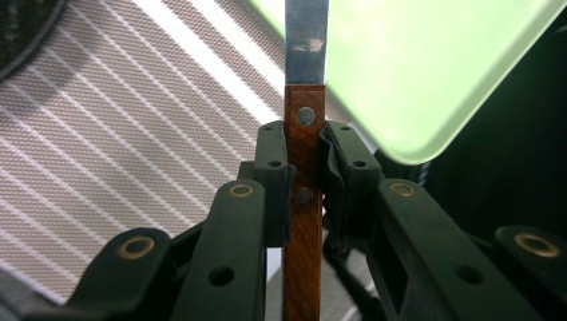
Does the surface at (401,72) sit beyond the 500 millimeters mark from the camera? No
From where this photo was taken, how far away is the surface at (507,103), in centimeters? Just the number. 22.4
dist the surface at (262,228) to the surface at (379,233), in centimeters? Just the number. 3.4
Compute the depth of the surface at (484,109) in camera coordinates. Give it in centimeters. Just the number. 22.2
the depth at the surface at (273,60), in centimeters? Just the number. 18.7
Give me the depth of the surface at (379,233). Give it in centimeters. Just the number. 7.9
